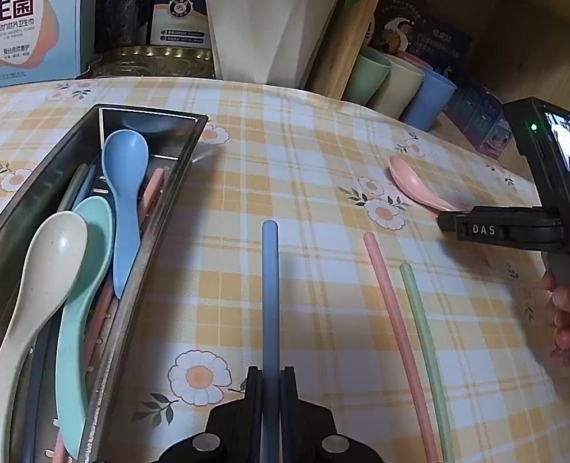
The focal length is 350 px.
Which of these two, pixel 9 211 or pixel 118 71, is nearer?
pixel 9 211

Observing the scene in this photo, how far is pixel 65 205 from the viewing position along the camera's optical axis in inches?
7.55

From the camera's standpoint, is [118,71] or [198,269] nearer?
[198,269]

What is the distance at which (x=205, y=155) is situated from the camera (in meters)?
0.285

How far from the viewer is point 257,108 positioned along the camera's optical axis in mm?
365

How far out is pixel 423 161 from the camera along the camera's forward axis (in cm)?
40.1

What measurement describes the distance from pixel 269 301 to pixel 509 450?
7.69 inches

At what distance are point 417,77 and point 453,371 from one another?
420mm

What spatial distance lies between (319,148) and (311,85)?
0.154 meters

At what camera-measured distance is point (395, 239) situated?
0.889 feet

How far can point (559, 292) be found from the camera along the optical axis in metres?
0.186

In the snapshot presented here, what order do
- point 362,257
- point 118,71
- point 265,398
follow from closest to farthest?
point 265,398, point 362,257, point 118,71

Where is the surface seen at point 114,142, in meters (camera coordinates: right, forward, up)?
(-0.128, 0.237, 0.072)

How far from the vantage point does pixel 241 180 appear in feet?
0.886

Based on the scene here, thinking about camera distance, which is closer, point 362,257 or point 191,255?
point 191,255

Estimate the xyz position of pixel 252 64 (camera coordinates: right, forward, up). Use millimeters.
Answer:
(-38, 393, 209)

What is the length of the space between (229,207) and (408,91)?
1.226 feet

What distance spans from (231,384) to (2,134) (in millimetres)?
327

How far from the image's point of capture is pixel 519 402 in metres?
0.190

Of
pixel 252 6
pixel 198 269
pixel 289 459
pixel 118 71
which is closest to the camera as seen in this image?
pixel 289 459

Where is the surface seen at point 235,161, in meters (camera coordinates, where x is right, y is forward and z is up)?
(-0.041, 0.287, 0.060)

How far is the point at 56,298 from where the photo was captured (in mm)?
139

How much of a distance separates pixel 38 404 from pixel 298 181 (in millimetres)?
246
